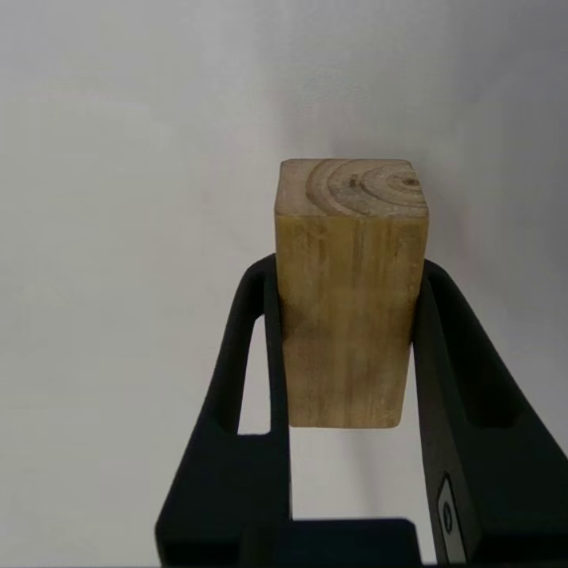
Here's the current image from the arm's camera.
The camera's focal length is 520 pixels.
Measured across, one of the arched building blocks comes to 2.9 centimeters.
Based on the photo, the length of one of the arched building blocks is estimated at 6.4 centimeters.
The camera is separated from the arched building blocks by 10.8 centimeters.
